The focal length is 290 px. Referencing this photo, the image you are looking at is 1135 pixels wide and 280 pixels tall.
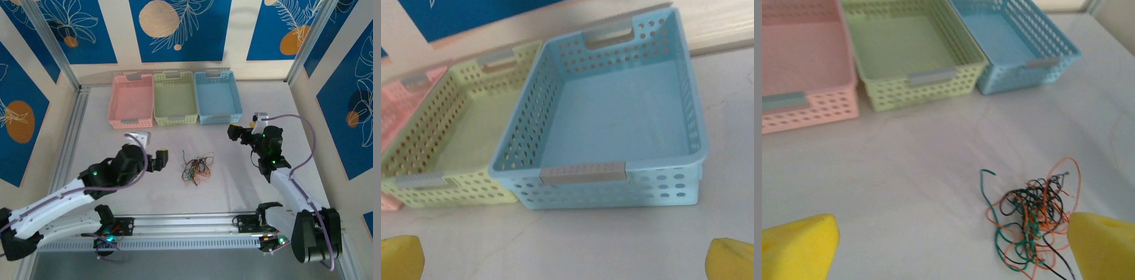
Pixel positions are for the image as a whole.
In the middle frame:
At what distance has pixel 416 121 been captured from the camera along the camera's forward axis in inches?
18.35

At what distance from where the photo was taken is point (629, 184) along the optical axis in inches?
10.40

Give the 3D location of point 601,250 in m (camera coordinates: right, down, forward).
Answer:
(0.034, 0.110, 0.283)

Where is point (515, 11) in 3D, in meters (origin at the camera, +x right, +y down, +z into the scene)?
(-0.091, -0.223, 0.499)

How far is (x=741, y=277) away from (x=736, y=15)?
46.2cm

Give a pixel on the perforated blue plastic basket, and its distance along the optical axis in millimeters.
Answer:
(598, 173), 245 millimeters

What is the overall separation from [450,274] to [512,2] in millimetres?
425

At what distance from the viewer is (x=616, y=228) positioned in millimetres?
294

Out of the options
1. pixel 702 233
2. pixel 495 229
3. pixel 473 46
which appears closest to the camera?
pixel 702 233

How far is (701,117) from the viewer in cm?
25.0

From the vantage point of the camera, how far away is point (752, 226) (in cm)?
25.2

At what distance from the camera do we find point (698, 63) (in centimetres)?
44.0

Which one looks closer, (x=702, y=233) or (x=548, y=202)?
(x=702, y=233)

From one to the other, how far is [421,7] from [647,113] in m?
0.458

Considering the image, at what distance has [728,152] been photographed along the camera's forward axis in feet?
1.028

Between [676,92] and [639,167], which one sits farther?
[676,92]

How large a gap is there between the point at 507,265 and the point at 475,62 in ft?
1.277

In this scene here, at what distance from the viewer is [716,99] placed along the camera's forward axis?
37.5 cm
